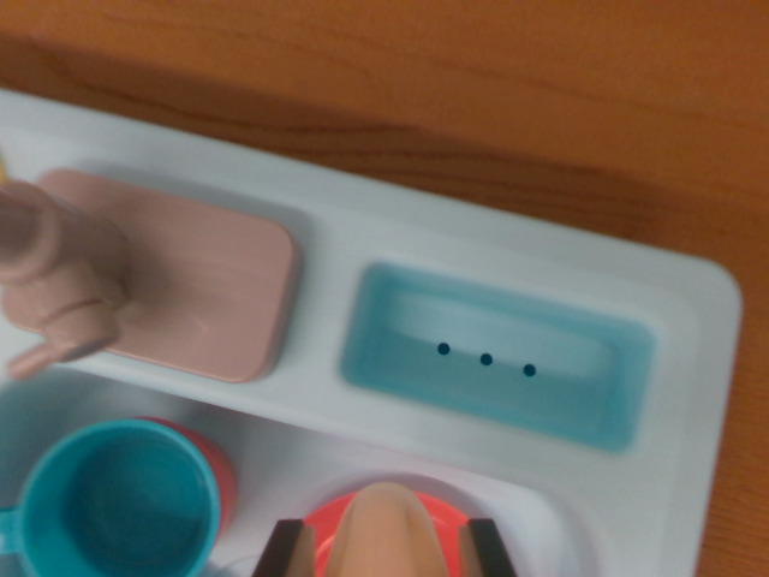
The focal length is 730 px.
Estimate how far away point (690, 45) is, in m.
0.339
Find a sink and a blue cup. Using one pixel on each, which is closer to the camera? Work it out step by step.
Sink: at (674, 361), depth ≈ 22.5 cm
Blue cup: at (113, 505), depth ≈ 26.5 cm
Depths: 22.5 < 26.5
Answer: sink
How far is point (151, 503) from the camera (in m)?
0.268
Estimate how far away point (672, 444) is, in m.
0.222
